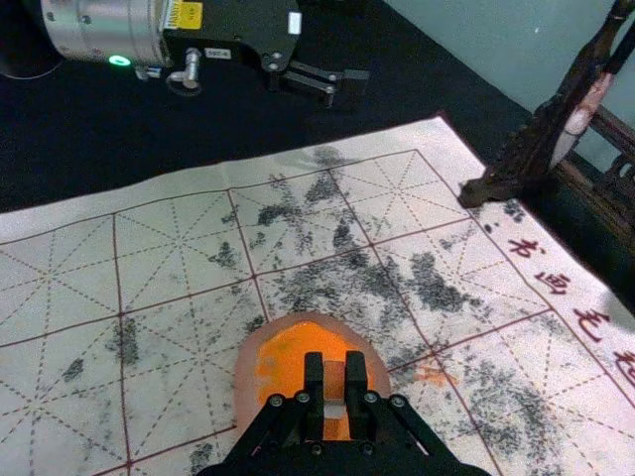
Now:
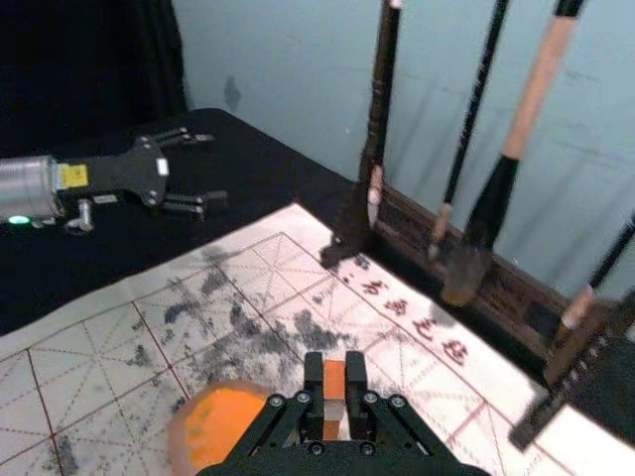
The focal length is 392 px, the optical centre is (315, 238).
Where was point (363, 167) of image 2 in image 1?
[575, 74]
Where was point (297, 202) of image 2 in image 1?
[441, 116]
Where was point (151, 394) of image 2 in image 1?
[227, 302]
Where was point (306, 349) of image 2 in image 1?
[418, 303]
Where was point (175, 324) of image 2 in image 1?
[268, 229]
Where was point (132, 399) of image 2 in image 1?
[206, 301]
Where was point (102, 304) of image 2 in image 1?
[195, 185]
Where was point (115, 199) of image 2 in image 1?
[229, 56]
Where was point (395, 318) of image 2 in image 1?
[549, 297]
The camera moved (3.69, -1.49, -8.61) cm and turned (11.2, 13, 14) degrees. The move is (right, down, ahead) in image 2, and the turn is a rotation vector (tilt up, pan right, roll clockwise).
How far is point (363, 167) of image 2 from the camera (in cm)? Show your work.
Same point in image 1: (575, 74)
Lens distortion: small
With the camera's turn undone = (575, 74) rotated by (-11.2, -13, -14) degrees = (421, 131)
Shift in x = 421 - 363 = 58 px
Pixels from centre = 421 - 315 = 106 px
Depth = (focal length · move right - pixels from centre · move ahead) / shift = (392 · 3.69 - 106 · (-8.61)) / 58 = (1446.48 - (-912.66)) / 58 = 2359.14 / 58 = 40.7 cm
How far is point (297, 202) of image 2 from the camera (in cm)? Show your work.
Same point in image 1: (441, 116)
Lens distortion: small
With the camera's turn undone = (441, 116) rotated by (-11.2, -13, -14) degrees = (324, 185)
Shift in x = 324 - 297 = 27 px
Pixels from centre = 324 - 315 = 9 px
Depth = (focal length · move right - pixels from centre · move ahead) / shift = (392 · 3.69 - 9 · (-8.61)) / 27 = (1446.48 - (-77.49)) / 27 = 1523.97 / 27 = 56.4 cm
